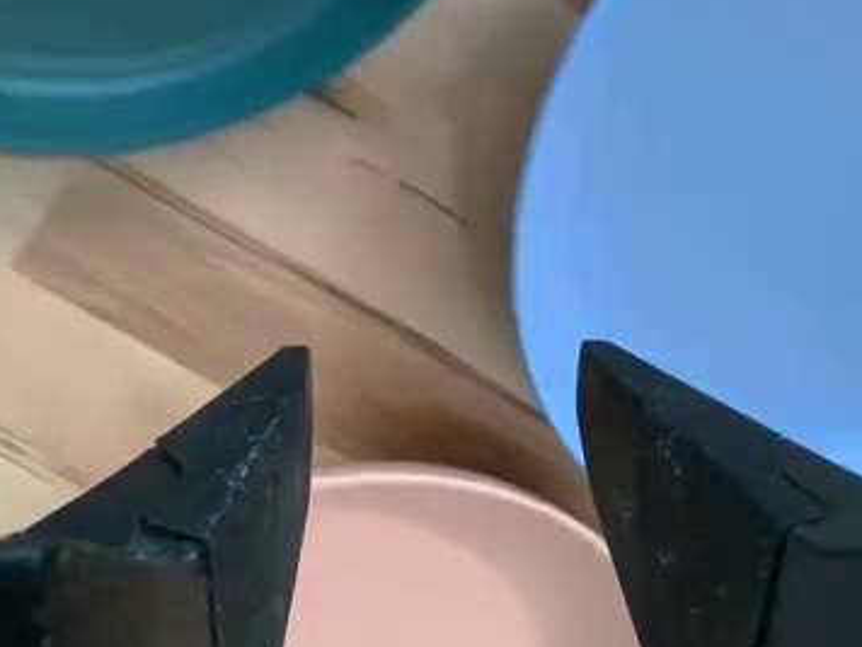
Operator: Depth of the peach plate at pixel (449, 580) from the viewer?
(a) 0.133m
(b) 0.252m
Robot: b
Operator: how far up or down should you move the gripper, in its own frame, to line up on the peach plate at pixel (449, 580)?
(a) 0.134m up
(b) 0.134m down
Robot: b
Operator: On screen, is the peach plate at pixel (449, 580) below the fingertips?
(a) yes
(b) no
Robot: a
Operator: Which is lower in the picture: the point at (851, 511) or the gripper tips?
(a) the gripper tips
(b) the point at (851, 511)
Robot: b
